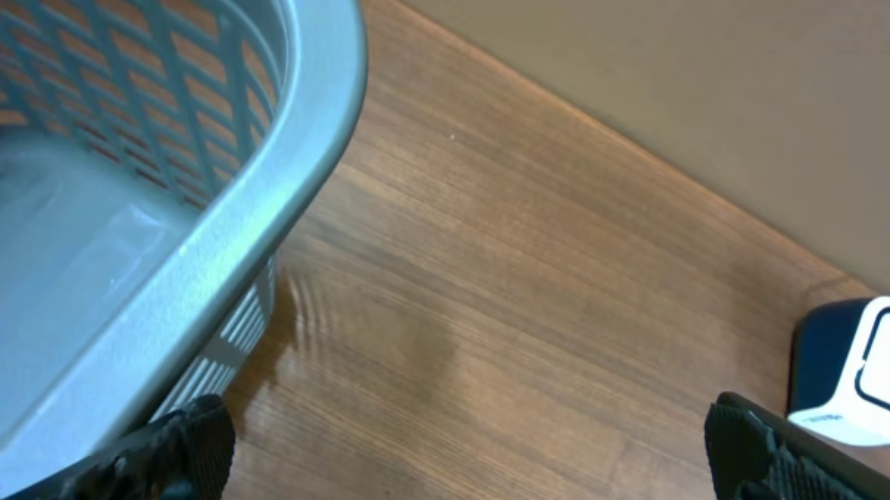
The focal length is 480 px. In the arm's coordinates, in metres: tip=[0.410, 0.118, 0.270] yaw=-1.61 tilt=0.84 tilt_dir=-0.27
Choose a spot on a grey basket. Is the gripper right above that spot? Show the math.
Grey basket: pixel (181, 88)
Spot straight below the gripper: (373, 425)
Offset right in the image ≈ -0.111 m
Offset up in the image ≈ 0.143 m
Image right, in the arm's axes = (cos(yaw), sin(yaw)) = (cos(-1.61), sin(-1.61)) = (-0.039, -0.999)
Image up, in the arm's axes = (-sin(yaw), cos(yaw)) = (0.999, -0.039)
Move = offset right × image right + offset up × image up = -0.111 × (-0.039, -0.999) + 0.143 × (0.999, -0.039) = (0.147, 0.105) m
Goal = tip + move = (0.410, 0.118) + (0.147, 0.105) = (0.557, 0.223) m
Distance to move = √(0.147² + 0.105²) = 0.181 m
Lined up (within 0.02 m)? 0.181 ≥ 0.02, so no
